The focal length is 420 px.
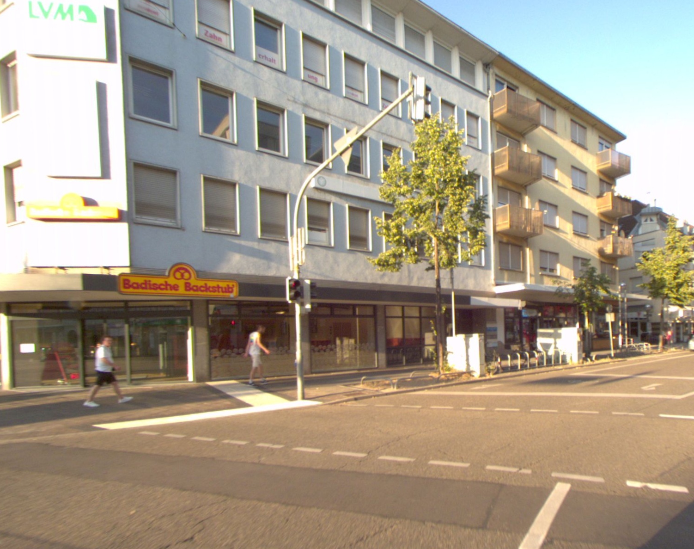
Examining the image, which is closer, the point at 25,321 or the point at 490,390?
the point at 490,390

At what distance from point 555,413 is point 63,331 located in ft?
70.8

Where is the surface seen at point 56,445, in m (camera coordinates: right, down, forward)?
(-4.99, 3.02, 7.83)

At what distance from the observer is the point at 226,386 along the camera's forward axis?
44.7 feet

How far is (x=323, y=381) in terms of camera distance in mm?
14554

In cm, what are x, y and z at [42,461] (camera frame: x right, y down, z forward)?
(-445, 281, 665)

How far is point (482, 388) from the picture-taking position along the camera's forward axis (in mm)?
12467

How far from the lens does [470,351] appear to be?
14273 mm

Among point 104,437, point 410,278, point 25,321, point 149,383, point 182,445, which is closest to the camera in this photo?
point 182,445

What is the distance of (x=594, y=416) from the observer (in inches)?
286

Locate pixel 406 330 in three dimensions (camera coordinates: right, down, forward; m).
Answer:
(3.18, 2.88, 21.44)

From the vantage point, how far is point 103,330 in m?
23.6

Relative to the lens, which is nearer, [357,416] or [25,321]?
[357,416]

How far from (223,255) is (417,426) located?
949cm

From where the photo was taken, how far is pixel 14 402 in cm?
1251

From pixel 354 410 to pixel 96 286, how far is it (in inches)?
276

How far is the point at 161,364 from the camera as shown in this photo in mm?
20498

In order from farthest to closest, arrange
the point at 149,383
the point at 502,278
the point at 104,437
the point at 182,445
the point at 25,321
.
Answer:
the point at 502,278 > the point at 149,383 > the point at 25,321 > the point at 104,437 > the point at 182,445

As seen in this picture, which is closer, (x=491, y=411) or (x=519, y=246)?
(x=491, y=411)

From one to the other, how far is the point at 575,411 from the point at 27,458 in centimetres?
965

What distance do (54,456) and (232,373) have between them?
295 inches

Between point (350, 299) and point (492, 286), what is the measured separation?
10.1 m

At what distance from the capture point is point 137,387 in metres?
13.8
